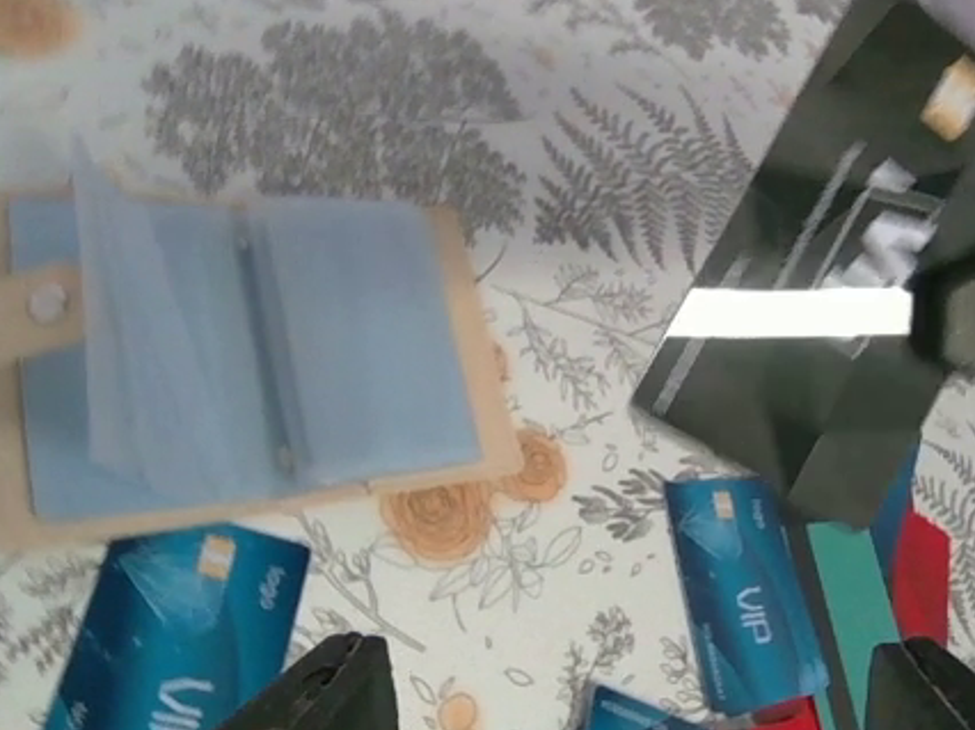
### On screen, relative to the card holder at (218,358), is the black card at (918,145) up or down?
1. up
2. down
1

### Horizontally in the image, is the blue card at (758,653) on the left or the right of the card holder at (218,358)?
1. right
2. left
1

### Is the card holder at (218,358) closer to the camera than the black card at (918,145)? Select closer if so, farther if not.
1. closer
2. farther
2

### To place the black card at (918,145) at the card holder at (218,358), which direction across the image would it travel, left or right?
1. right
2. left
2

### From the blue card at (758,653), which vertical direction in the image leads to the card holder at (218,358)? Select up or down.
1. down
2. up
2

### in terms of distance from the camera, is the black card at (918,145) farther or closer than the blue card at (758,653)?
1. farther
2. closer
2

